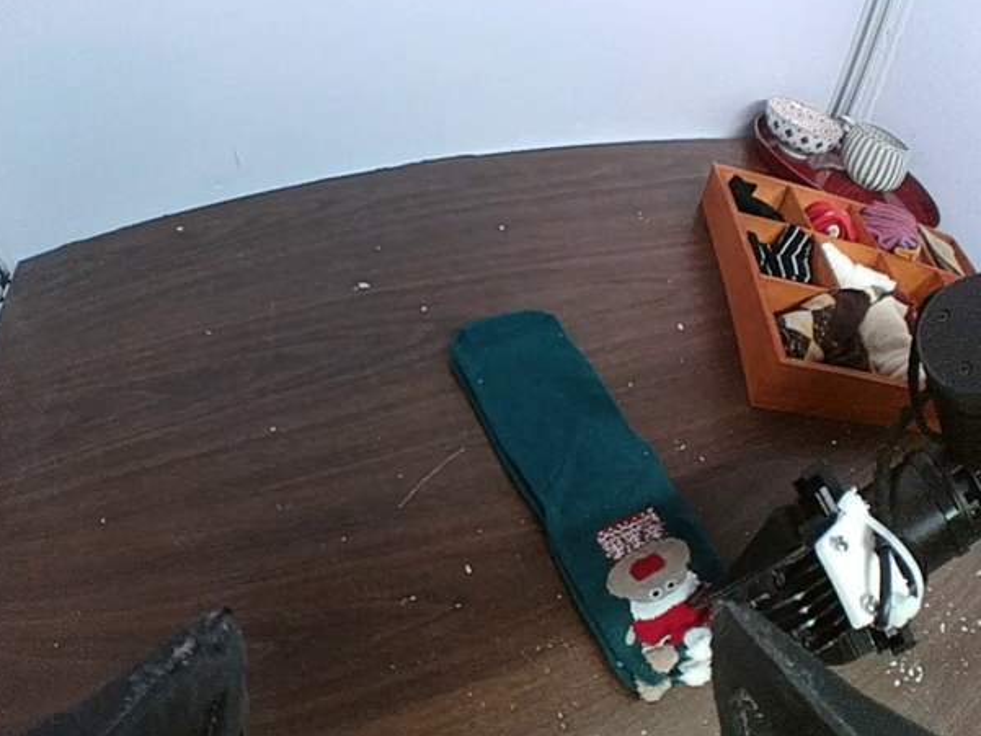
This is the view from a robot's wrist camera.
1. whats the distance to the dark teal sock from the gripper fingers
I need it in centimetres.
22.8 cm.
